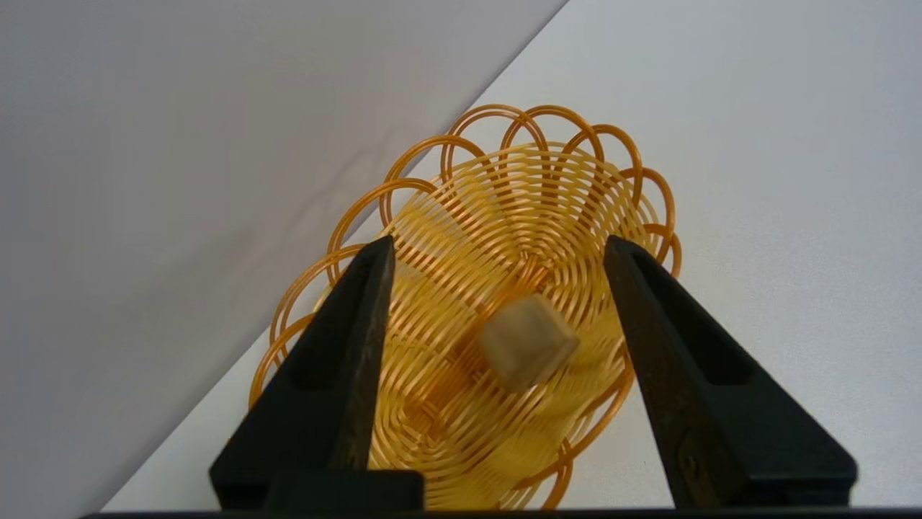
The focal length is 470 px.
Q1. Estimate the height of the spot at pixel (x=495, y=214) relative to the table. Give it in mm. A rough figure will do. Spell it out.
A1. twenty-seven millimetres

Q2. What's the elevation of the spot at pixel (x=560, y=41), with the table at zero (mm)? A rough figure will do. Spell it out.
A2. zero millimetres

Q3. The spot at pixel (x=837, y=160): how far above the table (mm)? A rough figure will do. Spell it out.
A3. zero millimetres

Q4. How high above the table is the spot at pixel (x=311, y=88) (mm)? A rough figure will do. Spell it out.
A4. eighty-two millimetres

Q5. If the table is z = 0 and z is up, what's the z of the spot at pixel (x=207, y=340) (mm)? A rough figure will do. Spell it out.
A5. twenty-four millimetres

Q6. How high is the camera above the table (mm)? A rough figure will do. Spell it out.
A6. two hundred four millimetres

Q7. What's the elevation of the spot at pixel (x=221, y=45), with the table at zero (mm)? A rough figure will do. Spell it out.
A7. one hundred fifteen millimetres

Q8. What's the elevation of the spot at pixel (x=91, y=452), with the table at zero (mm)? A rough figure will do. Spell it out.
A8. twenty-seven millimetres

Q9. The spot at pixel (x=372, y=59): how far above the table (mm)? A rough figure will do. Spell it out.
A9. seventy-two millimetres

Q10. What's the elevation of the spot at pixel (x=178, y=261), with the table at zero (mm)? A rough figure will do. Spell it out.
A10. sixty-five millimetres

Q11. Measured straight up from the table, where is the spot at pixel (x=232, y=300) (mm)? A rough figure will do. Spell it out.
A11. twenty-nine millimetres

